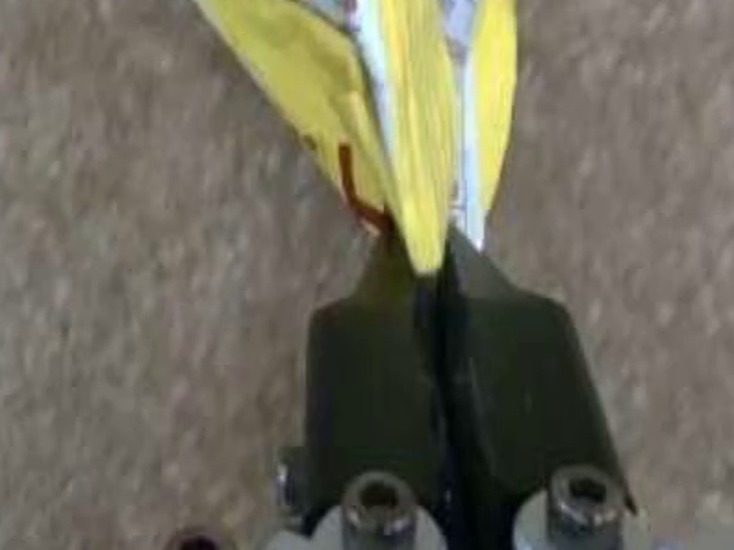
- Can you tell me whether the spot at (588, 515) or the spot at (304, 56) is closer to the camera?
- The spot at (588, 515).
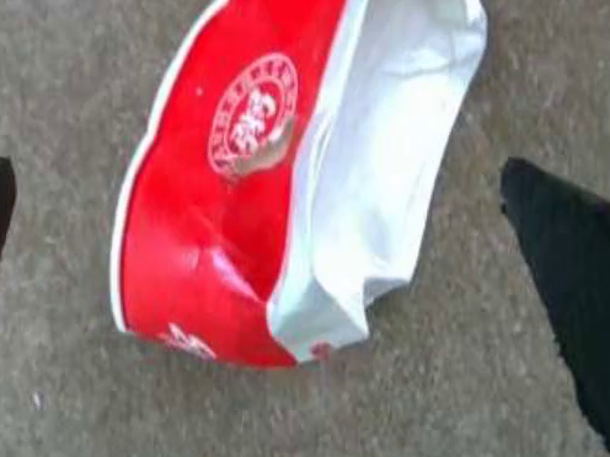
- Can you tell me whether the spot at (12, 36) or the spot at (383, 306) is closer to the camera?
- The spot at (383, 306).
